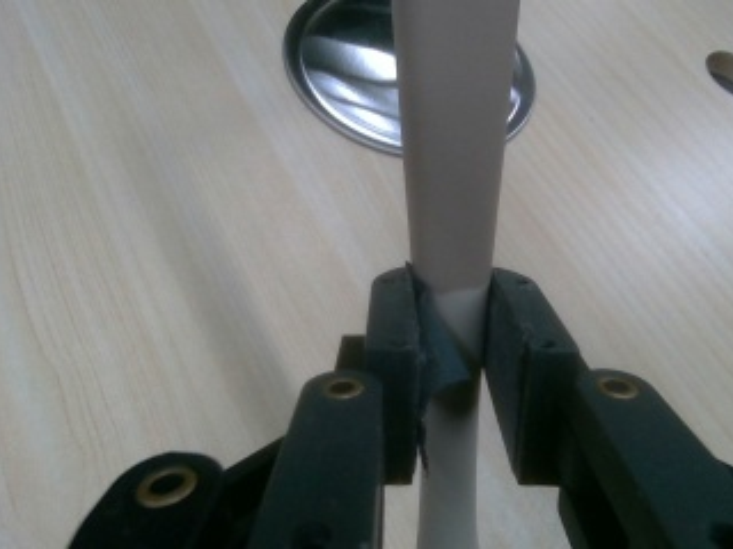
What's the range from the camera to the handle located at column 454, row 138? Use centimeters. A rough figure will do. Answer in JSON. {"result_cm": 7}
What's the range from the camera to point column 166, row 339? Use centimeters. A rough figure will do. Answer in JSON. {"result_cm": 20}
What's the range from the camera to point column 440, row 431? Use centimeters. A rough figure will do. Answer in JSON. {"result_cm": 10}
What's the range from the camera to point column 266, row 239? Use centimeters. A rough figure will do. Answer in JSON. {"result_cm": 22}
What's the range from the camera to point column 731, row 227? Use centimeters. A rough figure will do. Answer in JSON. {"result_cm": 26}
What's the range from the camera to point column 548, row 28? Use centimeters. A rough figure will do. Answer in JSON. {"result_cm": 32}
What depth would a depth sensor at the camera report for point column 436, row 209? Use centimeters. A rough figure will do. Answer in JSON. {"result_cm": 8}
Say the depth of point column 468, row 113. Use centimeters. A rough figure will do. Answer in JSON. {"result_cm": 7}
